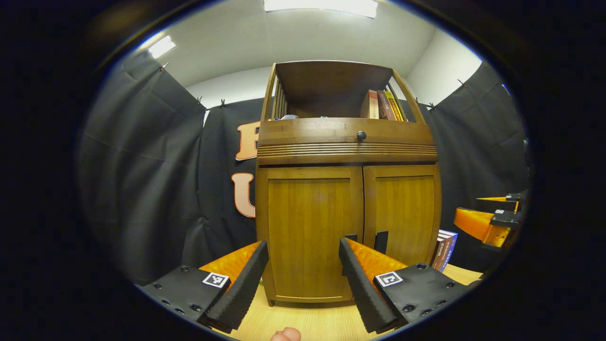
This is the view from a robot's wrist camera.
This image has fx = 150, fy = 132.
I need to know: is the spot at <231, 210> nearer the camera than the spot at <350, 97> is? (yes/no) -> no
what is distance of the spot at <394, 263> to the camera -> 80 millimeters from the camera.
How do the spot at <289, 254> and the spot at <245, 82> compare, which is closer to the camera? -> the spot at <289, 254>
